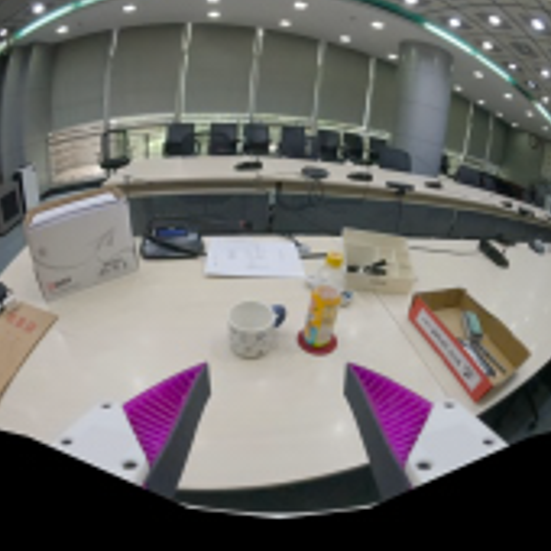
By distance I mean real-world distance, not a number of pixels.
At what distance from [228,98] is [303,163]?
128.47 inches

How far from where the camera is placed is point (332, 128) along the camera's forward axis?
5.63 metres

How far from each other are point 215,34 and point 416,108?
3.87m

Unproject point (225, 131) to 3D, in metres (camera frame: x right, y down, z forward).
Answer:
(-0.925, -2.610, 4.631)

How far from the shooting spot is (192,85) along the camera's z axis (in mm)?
4191

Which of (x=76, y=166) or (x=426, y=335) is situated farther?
(x=76, y=166)

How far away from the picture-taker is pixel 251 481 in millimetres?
342

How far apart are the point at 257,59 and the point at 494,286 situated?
551.7cm

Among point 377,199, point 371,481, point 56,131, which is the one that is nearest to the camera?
point 371,481

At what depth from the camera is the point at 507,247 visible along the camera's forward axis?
1.27 meters

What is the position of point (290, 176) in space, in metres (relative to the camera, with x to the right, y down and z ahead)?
(0.108, -0.737, 2.029)

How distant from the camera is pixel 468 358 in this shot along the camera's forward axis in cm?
49.1

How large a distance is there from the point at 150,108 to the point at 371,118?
4.92 metres

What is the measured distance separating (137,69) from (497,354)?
5809 mm

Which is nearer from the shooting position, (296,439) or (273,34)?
(296,439)

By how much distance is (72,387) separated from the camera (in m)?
0.42

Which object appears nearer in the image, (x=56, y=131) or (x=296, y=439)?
(x=296, y=439)

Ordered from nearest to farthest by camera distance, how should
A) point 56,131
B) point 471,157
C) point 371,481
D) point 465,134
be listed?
point 371,481
point 56,131
point 465,134
point 471,157

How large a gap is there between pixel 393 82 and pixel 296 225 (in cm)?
594.1

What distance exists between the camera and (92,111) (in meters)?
3.68

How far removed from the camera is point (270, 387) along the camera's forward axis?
19.90 inches

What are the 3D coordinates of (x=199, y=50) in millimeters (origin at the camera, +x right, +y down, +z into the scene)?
(-1423, -4085, 3795)

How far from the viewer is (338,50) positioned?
179.25 inches
